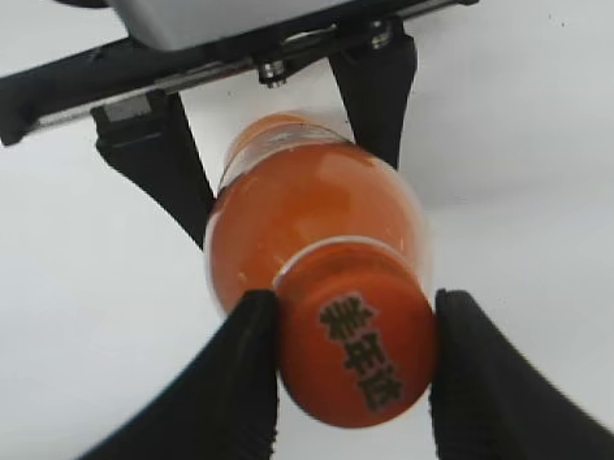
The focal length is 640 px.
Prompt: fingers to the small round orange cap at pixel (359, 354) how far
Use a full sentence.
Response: The straight-line distance between the gripper tips and the small round orange cap at pixel (359, 354) is 0.5 inches.

